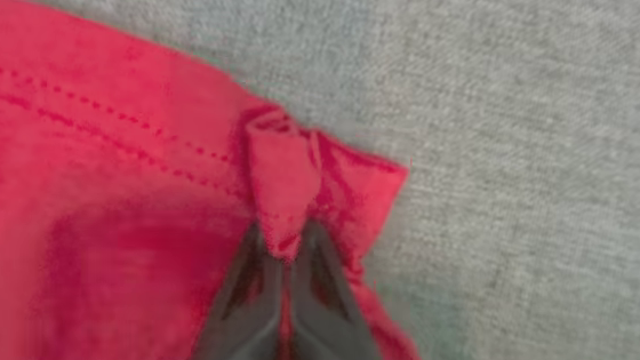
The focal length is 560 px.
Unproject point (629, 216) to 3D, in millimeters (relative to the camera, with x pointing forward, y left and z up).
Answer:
(100, -52, -6)

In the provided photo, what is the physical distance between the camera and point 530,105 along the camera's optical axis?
102mm

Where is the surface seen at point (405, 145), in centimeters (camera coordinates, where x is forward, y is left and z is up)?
(10.0, -1.5, 0.6)

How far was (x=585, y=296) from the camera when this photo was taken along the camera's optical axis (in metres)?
0.10

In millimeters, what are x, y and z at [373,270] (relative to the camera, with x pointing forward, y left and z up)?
(97, -9, -15)

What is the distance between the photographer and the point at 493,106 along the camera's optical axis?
0.333 ft

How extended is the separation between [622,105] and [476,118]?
2.5 cm

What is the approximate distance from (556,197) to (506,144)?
1.2 cm

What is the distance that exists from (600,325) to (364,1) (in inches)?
2.70

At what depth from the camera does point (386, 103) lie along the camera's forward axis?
0.331 ft

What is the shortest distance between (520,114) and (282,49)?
0.142 feet

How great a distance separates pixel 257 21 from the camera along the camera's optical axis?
101mm

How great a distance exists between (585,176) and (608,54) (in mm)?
22

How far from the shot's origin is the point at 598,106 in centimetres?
10.2

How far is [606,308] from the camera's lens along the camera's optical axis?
9.8 cm

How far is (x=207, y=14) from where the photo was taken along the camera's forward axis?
0.330ft

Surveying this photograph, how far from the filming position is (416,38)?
0.10 metres
